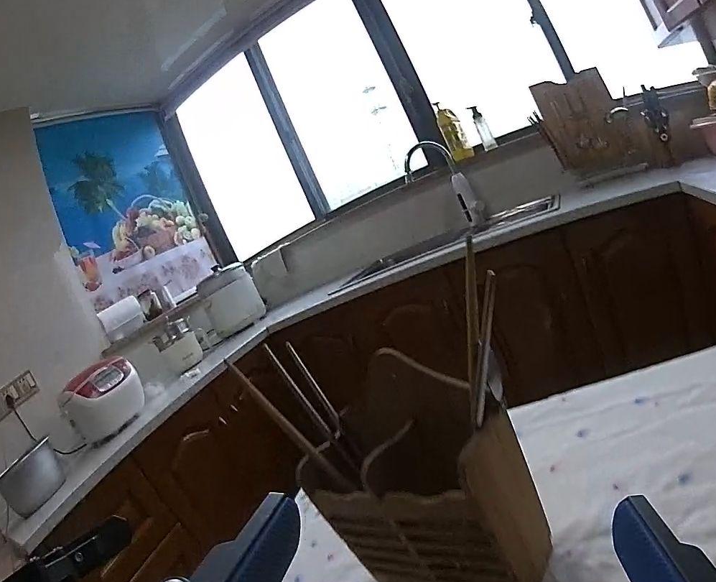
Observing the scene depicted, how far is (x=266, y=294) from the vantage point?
1.992 m

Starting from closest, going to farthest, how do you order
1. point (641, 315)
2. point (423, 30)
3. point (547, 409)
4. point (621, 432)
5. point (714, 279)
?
point (621, 432) < point (547, 409) < point (714, 279) < point (641, 315) < point (423, 30)

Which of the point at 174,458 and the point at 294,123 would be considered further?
the point at 294,123

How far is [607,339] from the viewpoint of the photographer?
100.1cm

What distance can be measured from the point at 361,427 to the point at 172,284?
180.4 centimetres

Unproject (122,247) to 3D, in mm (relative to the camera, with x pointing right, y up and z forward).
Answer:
(-1033, 230, 1733)

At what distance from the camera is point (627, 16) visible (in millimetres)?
1207

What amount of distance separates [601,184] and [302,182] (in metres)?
1.193

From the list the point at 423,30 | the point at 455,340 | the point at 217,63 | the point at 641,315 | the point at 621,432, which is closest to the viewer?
the point at 621,432

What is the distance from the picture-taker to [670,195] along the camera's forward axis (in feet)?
2.751

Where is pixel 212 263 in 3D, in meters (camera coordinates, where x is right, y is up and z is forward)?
(-0.719, 0.156, 2.110)

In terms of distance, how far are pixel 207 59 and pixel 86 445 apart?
5.787ft

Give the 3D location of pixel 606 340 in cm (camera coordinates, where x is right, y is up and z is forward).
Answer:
(63.3, -11.0, 100.3)

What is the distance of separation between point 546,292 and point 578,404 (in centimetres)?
71.1

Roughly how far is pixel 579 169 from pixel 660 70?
614 mm

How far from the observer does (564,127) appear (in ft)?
3.977

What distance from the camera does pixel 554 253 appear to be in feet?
3.304

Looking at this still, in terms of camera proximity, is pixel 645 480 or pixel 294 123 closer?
pixel 645 480

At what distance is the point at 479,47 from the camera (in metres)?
1.485

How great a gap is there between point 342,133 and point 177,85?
101.6 cm

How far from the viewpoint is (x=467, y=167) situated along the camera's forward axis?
1.523 metres

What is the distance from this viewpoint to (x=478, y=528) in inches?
7.99

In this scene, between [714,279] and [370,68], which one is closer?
[714,279]
